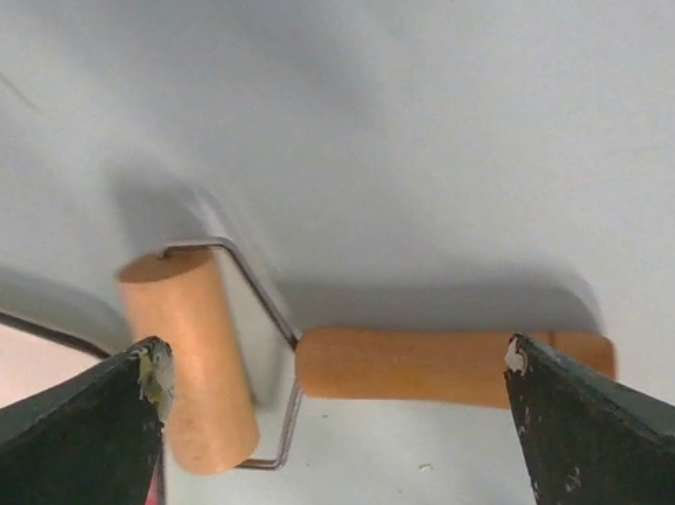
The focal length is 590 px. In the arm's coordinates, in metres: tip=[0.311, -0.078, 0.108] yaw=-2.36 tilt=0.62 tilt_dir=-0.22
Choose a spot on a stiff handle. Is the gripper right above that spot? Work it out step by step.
Stiff handle: pixel (440, 366)
Spot straight below the gripper: (417, 251)
Error right in the image ≈ 0.016 m
Error up in the image ≈ -0.035 m
Image right, in the arm's axes = (cos(yaw), sin(yaw)) = (cos(-2.36), sin(-2.36)) = (-0.710, -0.704)
Image up, in the arm's axes = (-sin(yaw), cos(yaw)) = (0.704, -0.710)
Move = error right * image right + error up * image up = 0.016 * (-0.710, -0.704) + (-0.035) * (0.704, -0.710) = (-0.036, 0.014) m
Goal = tip + move = (0.311, -0.078) + (-0.036, 0.014) = (0.275, -0.064) m
Distance to move = sqrt((-0.036)^2 + 0.014^2) = 0.039 m
Lined up (within 0.02 m)? 0.039 >= 0.02, so no
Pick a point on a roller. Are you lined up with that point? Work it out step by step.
Roller: pixel (191, 361)
Spot straight below the gripper: (417, 251)
Error right in the image ≈ -0.081 m
Error up in the image ≈ -0.046 m
Image right, in the arm's axes = (cos(yaw), sin(yaw)) = (cos(-2.36), sin(-2.36)) = (-0.710, -0.704)
Image up, in the arm's axes = (-sin(yaw), cos(yaw)) = (0.704, -0.710)
Move = error right * image right + error up * image up = -0.081 * (-0.710, -0.704) + (-0.046) * (0.704, -0.710) = (0.025, 0.090) m
Goal = tip + move = (0.311, -0.078) + (0.025, 0.090) = (0.336, 0.012) m
Distance to move = sqrt(0.025^2 + 0.090^2) = 0.093 m
Lined up (within 0.02 m)? 0.093 >= 0.02, so no
